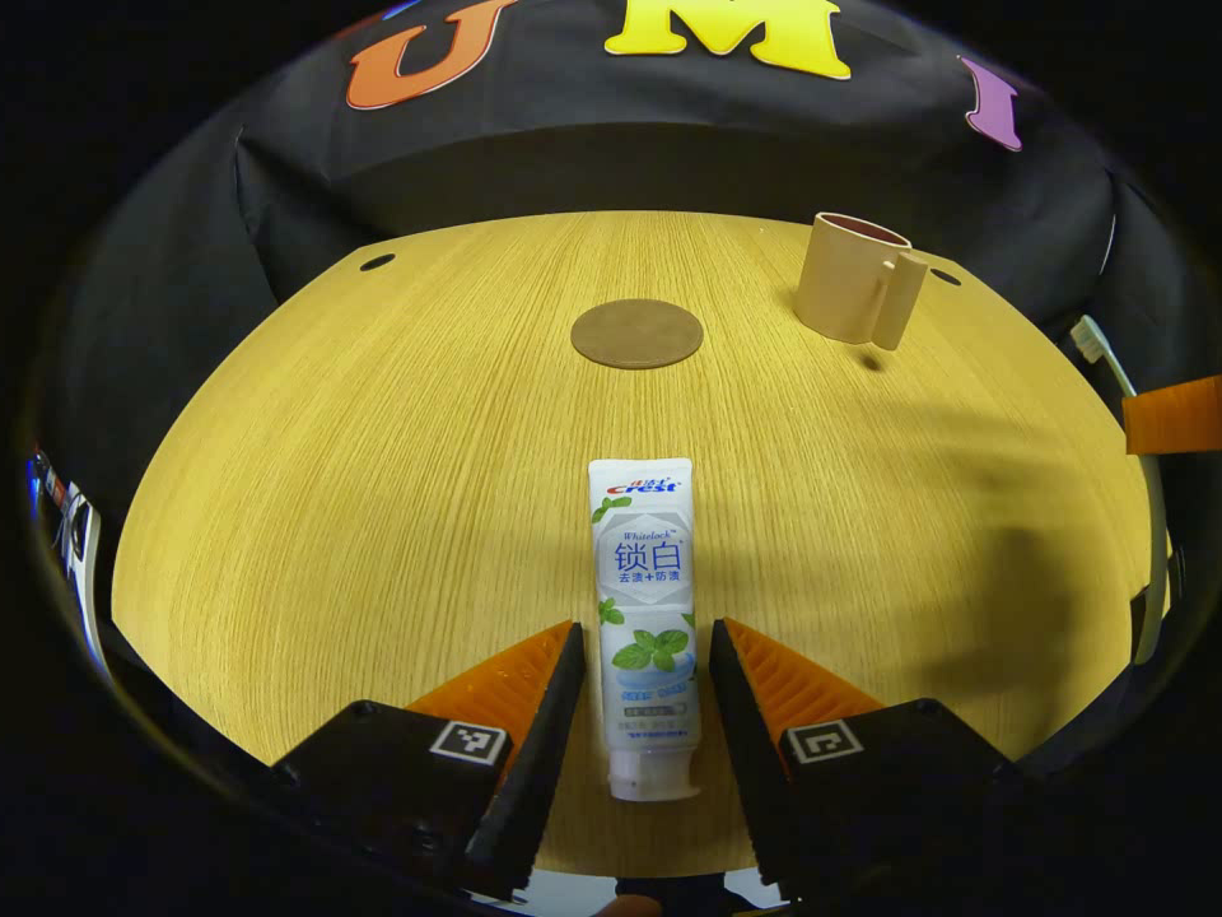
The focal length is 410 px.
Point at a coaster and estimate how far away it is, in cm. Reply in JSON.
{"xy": [637, 335], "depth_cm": 25.5}
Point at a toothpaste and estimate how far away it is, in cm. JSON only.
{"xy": [644, 610], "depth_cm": 13.2}
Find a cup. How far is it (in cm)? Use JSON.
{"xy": [848, 296], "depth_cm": 23.7}
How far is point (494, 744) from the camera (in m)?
0.06
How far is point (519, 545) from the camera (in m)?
0.16
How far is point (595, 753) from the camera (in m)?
0.11
